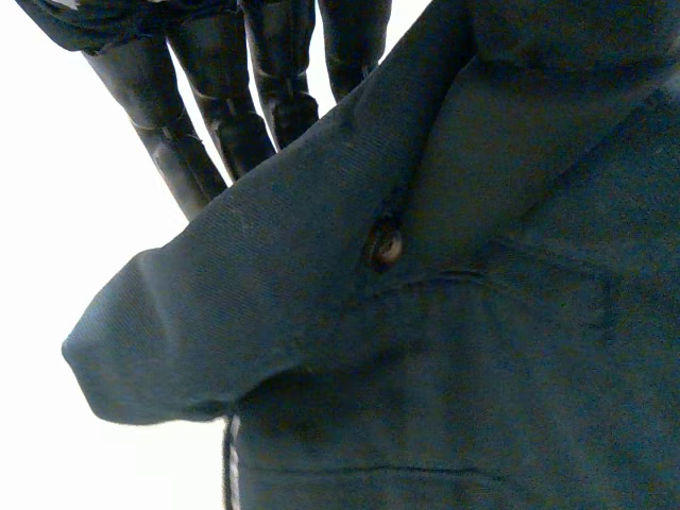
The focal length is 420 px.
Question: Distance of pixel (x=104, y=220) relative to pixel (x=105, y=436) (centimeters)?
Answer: 27.8cm

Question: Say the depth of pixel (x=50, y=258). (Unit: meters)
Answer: 0.535m

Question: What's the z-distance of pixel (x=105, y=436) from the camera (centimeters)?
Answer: 48.9cm

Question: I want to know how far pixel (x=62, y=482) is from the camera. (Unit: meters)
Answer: 0.464m

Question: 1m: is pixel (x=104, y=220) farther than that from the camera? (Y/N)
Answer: N

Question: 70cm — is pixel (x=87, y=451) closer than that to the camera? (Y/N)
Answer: Y

